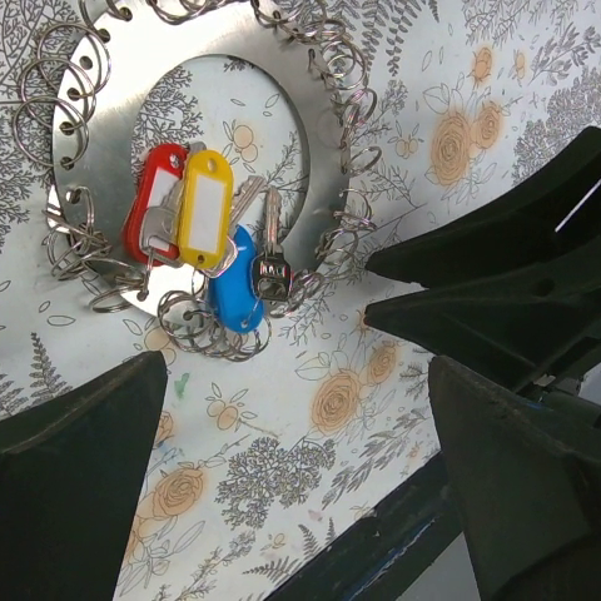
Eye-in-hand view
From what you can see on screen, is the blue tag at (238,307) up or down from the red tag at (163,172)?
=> Down.
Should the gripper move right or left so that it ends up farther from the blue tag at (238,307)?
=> Right.
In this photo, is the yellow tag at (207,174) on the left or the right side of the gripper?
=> Left.
